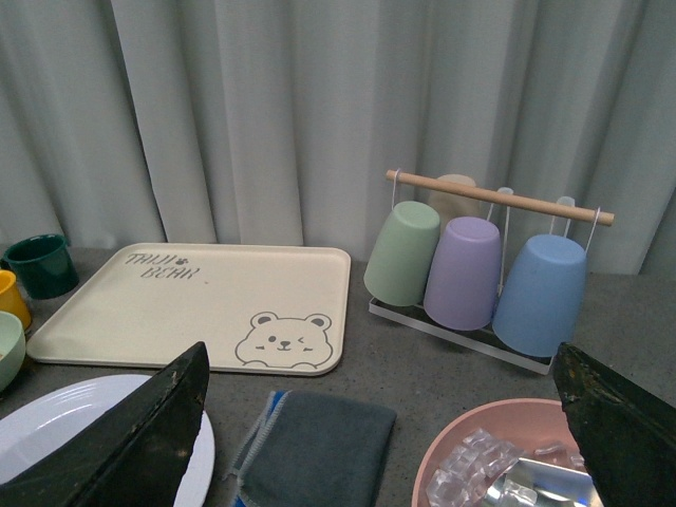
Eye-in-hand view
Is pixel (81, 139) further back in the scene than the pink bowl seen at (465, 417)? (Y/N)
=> Y.
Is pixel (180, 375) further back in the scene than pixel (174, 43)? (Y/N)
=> N.
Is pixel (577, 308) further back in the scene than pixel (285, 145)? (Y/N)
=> N.
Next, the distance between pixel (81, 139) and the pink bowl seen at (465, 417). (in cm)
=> 62.7 centimeters.
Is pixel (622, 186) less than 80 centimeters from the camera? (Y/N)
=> Y.
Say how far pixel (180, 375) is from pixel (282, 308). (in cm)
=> 49.1 centimeters.
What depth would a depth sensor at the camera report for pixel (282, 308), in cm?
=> 57.2 centimeters.
